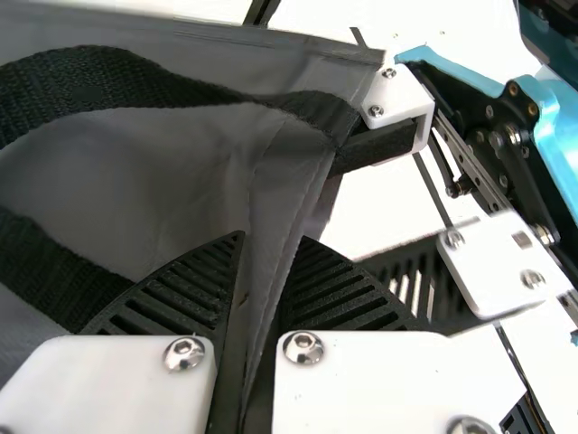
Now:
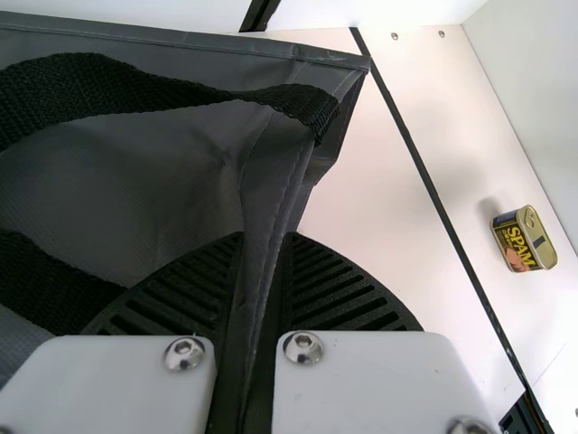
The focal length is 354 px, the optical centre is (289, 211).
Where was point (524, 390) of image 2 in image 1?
[525, 390]
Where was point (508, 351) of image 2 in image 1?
[509, 351]
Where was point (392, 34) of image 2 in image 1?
[393, 34]
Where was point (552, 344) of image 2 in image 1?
[553, 345]
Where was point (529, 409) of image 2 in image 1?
[530, 409]
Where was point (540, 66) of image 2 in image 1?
[541, 66]
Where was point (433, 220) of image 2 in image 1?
[434, 220]
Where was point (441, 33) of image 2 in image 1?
[441, 32]
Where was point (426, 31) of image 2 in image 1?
[427, 31]
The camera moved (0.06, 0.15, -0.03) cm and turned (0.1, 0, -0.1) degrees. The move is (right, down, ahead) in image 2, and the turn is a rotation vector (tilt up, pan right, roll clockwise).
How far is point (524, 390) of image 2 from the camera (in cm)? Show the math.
Same point in image 1: (525, 390)
Lens distortion: small
Corrected for the turn = (525, 390) rotated by (-0.1, 0, 0.1) degrees = (525, 391)
Disparity in x = 525 − 524 = 1 px, too small to triangulate
Estimated depth ≈ 50.3 cm
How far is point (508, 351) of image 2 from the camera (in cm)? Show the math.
Same point in image 1: (509, 351)
Lens distortion: small
Corrected for the turn = (509, 351) rotated by (-0.1, 0, 0.1) degrees = (509, 352)
Disparity in x = 509 − 508 = 1 px, too small to triangulate
Estimated depth ≈ 51.1 cm
